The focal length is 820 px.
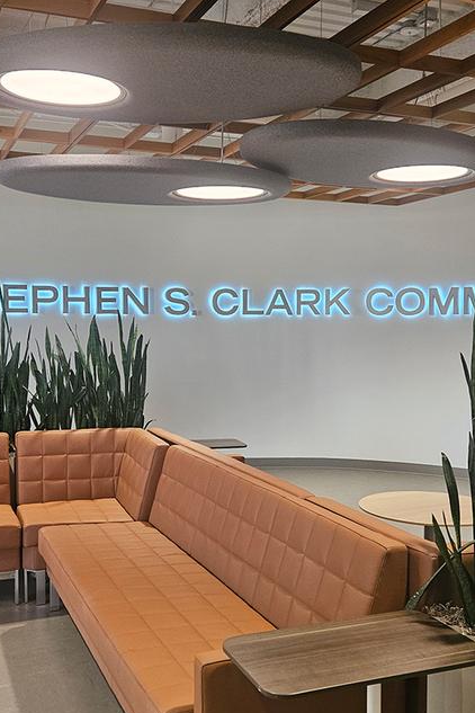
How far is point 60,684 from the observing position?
3302 mm

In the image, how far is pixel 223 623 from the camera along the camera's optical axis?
282 cm

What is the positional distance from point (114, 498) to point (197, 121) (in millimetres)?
2456

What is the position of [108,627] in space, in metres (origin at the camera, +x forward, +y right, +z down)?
(2.82, -0.45, 0.94)

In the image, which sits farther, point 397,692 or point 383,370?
point 383,370

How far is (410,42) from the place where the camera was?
17.1 feet

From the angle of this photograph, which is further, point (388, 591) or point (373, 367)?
point (373, 367)

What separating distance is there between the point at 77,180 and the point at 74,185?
0.49 feet

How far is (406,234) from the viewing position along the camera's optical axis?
842 centimetres

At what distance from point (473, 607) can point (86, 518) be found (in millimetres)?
2792

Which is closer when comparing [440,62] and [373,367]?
[440,62]

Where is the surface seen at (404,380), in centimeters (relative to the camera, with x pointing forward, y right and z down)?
(837, 172, 25)

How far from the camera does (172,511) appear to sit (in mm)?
4110

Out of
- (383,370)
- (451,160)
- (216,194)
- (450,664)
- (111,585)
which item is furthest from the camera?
(383,370)

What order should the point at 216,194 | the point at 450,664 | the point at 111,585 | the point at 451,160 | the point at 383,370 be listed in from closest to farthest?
the point at 450,664 < the point at 111,585 < the point at 451,160 < the point at 216,194 < the point at 383,370

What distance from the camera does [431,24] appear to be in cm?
503

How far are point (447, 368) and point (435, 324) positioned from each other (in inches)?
18.3

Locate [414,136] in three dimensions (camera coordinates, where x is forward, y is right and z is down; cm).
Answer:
(364, 78, -97)

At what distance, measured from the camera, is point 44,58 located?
8.60 ft

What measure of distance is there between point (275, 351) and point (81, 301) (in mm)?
2074

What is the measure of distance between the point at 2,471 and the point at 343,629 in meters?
3.29

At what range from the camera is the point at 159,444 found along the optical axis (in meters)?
4.53

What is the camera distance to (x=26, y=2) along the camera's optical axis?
137 inches
